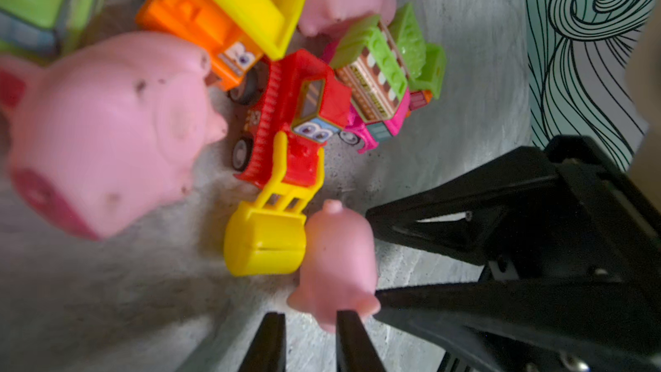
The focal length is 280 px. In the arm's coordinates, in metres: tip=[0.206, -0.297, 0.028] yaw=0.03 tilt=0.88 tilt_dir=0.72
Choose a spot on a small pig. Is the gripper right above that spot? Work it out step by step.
Small pig: pixel (336, 267)
Going straight down, the gripper lands at: (273, 304)
Gap right in the image ≈ 0.011 m
Gap up in the image ≈ 0.017 m
Image right, in the arm's axes = (cos(yaw), sin(yaw)) = (cos(0.03), sin(0.03)) = (1.000, 0.030)
Image up, in the arm's axes = (-sin(yaw), cos(yaw)) = (-0.030, 1.000)
Move = gap right · image right + gap up · image up = 0.011 · (1.000, 0.030) + 0.017 · (-0.030, 1.000) = (0.010, 0.017) m
Goal = tip + move = (0.206, -0.297) + (0.010, 0.017) = (0.216, -0.280) m
Length of the move = √(0.010² + 0.017²) = 0.01972 m
Lined up (within 0.02 m)? 0.01972 < 0.02, so yes
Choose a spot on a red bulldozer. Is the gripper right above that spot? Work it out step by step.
Red bulldozer: pixel (292, 124)
Going straight down, the gripper lands at: (273, 304)
Gap right in the image ≈ -0.013 m, ignoring height (the point only appears right of the landing spot because of the viewpoint)
Gap up in the image ≈ 0.061 m
Image right, in the arm's axes = (cos(yaw), sin(yaw)) = (cos(0.03), sin(0.03)) = (1.000, 0.030)
Image up, in the arm's axes = (-sin(yaw), cos(yaw)) = (-0.030, 1.000)
Move = gap right · image right + gap up · image up = -0.013 · (1.000, 0.030) + 0.061 · (-0.030, 1.000) = (-0.015, 0.061) m
Goal = tip + move = (0.206, -0.297) + (-0.015, 0.061) = (0.191, -0.236) m
Length of the move = √((-0.015)² + 0.061²) = 0.063 m
Lined up (within 0.02 m)? 0.063 ≥ 0.02, so no
